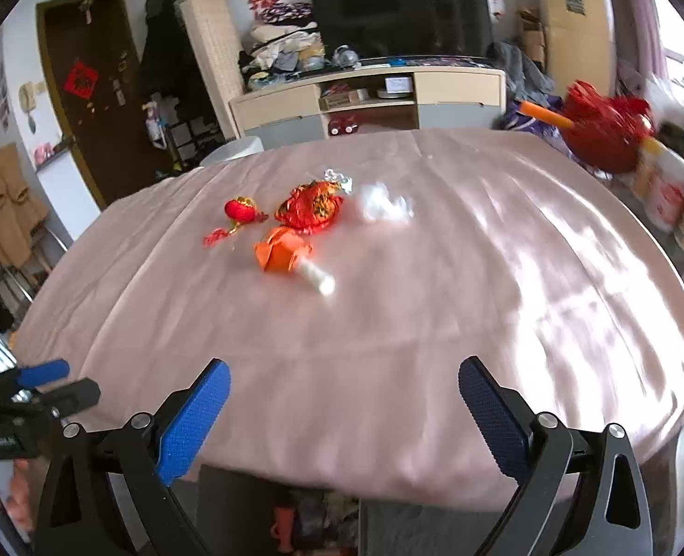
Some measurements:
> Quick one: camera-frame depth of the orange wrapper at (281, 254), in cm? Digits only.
23.3
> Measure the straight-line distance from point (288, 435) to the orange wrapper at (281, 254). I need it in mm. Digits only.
143
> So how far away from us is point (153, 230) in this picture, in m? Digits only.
0.365
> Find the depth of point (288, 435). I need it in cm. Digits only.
13.9
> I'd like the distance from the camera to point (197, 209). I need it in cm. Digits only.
37.4
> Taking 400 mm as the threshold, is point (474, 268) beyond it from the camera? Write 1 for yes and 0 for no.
0
